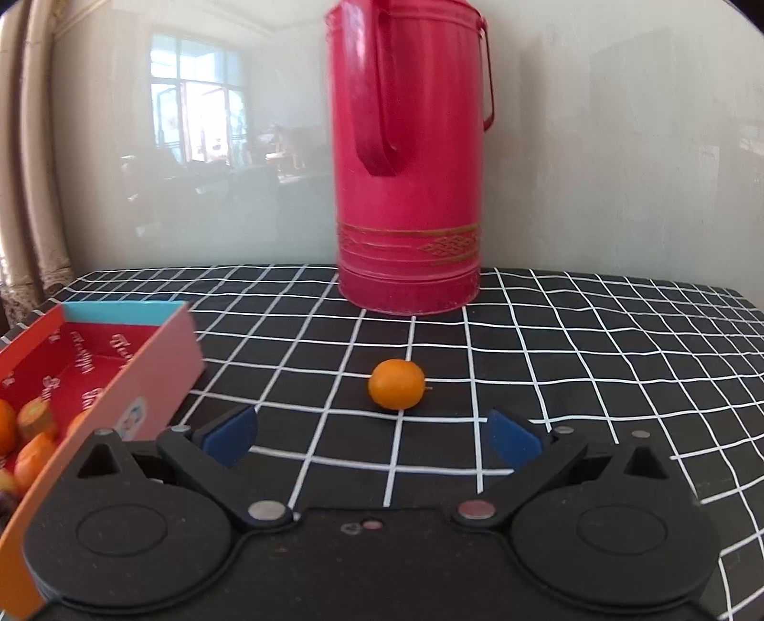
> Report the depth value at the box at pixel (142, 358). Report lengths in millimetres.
around 171 millimetres
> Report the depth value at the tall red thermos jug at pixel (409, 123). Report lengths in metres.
around 0.234 metres
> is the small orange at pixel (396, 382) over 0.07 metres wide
no
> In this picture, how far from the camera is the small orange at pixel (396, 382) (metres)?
around 0.197 metres
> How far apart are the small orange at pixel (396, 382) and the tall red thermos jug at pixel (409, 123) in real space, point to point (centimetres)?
around 18.5 centimetres
